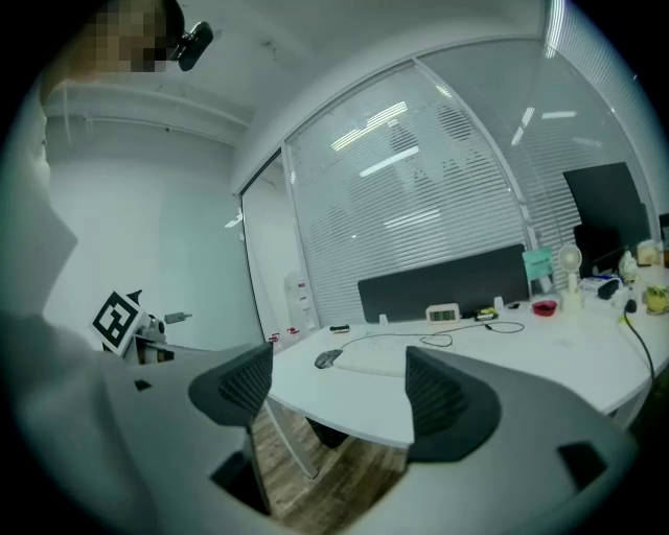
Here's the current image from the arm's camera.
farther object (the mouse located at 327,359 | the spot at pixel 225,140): The spot at pixel 225,140.
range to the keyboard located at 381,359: 424 millimetres.
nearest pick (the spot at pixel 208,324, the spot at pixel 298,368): The spot at pixel 298,368.
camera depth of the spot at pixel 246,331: 1480 millimetres.
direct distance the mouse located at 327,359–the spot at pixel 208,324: 1424 millimetres.
